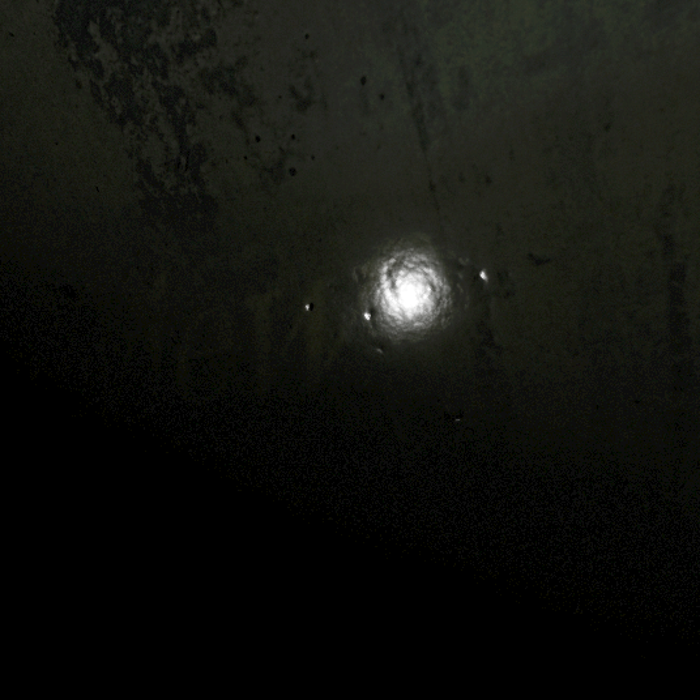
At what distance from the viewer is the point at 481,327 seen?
732 millimetres

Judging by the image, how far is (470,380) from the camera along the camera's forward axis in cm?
79

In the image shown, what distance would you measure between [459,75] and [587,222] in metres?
0.27

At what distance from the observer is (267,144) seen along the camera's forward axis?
74 centimetres

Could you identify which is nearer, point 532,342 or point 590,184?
point 590,184

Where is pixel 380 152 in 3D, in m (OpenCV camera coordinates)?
(0.05, -0.31, 0.67)

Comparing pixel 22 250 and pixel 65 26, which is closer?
pixel 65 26

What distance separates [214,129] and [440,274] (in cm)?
48

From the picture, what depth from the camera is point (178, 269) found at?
958 millimetres

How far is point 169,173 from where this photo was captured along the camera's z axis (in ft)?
2.78

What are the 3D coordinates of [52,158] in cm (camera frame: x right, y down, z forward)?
(-67, -43, 96)

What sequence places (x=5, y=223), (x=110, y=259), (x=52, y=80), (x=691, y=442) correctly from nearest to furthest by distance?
(x=691, y=442), (x=52, y=80), (x=110, y=259), (x=5, y=223)

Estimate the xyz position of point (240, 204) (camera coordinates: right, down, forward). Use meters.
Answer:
(-0.21, -0.28, 0.81)

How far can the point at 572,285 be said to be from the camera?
0.64m

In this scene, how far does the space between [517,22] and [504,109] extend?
9cm

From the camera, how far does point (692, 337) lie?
0.61m

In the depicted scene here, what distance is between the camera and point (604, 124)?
0.54 meters

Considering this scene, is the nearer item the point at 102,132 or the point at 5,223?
the point at 102,132

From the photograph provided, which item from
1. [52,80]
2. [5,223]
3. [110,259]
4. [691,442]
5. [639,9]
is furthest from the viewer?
[5,223]

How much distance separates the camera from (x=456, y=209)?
660 mm

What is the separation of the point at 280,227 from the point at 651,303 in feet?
2.05

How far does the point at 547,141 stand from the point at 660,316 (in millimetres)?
302

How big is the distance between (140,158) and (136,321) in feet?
1.39
